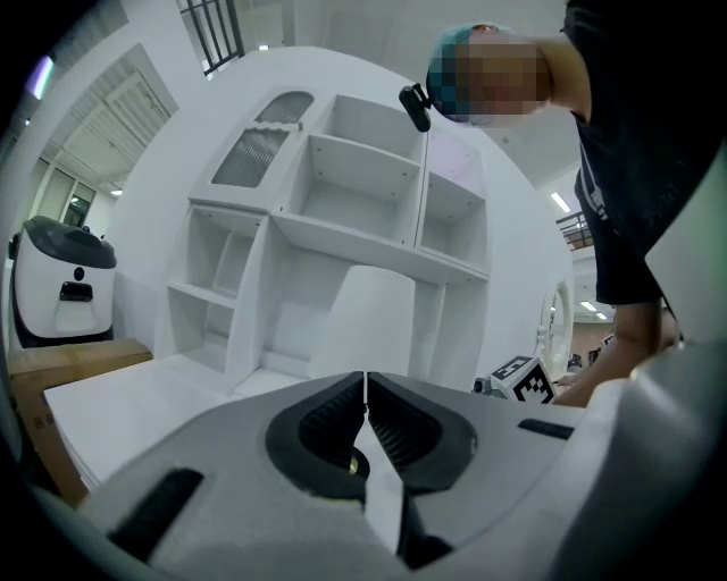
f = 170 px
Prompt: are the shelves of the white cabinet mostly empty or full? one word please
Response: empty

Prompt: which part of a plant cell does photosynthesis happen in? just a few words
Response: in the chloroplasts

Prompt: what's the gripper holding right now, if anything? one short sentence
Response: it doesn't look like the gripper is holding anything.

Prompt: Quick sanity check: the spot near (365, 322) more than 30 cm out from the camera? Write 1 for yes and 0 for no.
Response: 0

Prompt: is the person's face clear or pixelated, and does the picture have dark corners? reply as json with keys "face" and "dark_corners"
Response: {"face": "pixelated", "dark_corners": true}

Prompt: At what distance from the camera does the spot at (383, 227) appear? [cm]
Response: 69.9

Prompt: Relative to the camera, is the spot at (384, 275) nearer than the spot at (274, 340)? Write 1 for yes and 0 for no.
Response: 1

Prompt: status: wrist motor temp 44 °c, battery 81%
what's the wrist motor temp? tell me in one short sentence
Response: the wrist motor is at 44 °c.

